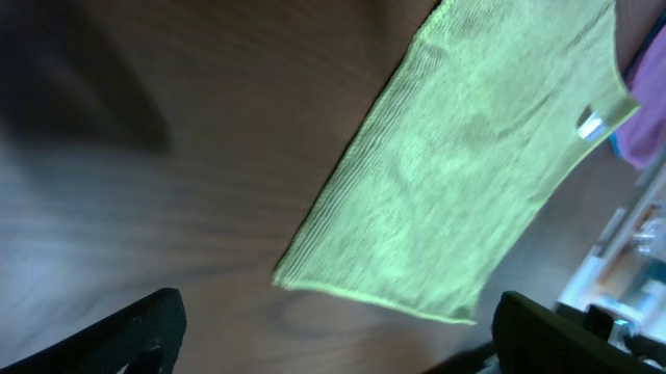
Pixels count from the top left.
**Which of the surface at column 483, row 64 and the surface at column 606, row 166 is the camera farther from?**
surface at column 606, row 166

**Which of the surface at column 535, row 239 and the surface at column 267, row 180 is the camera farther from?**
surface at column 535, row 239

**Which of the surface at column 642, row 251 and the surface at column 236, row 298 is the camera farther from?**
surface at column 642, row 251

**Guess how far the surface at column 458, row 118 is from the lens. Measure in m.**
0.224

